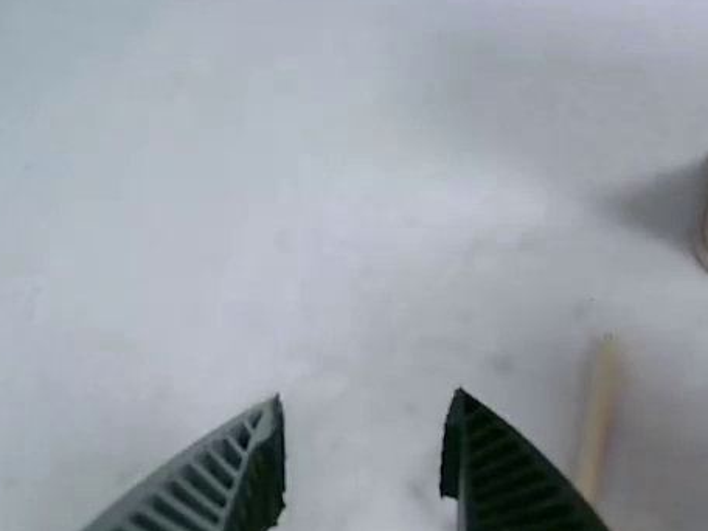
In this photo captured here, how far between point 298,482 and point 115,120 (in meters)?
0.213

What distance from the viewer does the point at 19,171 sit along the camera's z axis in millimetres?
326

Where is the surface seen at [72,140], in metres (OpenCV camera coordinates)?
(-0.136, -0.060, 0.335)

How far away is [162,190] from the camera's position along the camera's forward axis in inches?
11.86

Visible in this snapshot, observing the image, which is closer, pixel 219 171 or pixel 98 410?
pixel 98 410

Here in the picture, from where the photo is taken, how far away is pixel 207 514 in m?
0.096

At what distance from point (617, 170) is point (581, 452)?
0.375 ft

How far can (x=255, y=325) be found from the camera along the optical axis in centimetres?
24.7

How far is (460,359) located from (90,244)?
0.528 ft

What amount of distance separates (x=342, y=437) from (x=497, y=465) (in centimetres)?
10.8

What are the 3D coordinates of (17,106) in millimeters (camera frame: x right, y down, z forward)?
(-175, -83, 361)

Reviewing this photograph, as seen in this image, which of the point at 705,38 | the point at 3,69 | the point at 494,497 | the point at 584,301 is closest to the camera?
the point at 494,497

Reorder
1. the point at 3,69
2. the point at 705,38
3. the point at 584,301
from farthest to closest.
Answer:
the point at 3,69, the point at 705,38, the point at 584,301

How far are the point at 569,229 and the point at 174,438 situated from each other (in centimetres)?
15.3

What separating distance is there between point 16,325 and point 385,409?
0.150 m

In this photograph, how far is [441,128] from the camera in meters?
0.297

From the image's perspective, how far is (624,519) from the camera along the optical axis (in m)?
0.186

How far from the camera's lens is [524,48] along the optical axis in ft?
1.049

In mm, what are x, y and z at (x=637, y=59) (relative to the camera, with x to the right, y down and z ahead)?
(118, -86, 301)

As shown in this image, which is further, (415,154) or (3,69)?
(3,69)

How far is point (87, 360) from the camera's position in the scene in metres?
0.249

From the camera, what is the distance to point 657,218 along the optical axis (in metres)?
0.248
